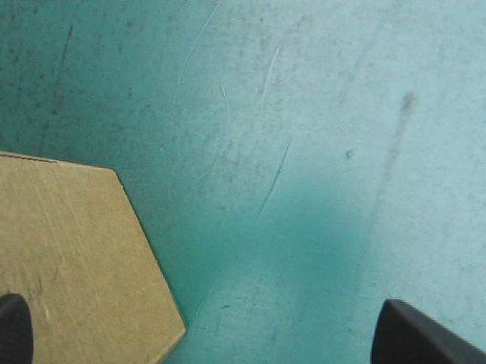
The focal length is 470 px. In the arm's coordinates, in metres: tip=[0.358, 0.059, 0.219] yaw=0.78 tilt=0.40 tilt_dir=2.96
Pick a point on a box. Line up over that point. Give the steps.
Box: pixel (18, 229)
Spot straight below the gripper: (259, 257)
Offset right in the image ≈ -0.066 m
Offset up in the image ≈ 0.023 m
Image right, in the arm's axes = (cos(yaw), sin(yaw)) = (cos(0.78), sin(0.78)) = (0.711, 0.703)
Image up, in the arm's axes = (-sin(yaw), cos(yaw)) = (-0.703, 0.711)
Move = offset right × image right + offset up × image up = -0.066 × (0.711, 0.703) + 0.023 × (-0.703, 0.711) = (-0.063, -0.030) m
Goal = tip + move = (0.358, 0.059) + (-0.063, -0.030) = (0.295, 0.029) m
Length of the move = √((-0.063)² + (-0.030)²) = 0.070 m
Lined up to begin with (within 0.02 m)? 0.070 ≥ 0.02, so no
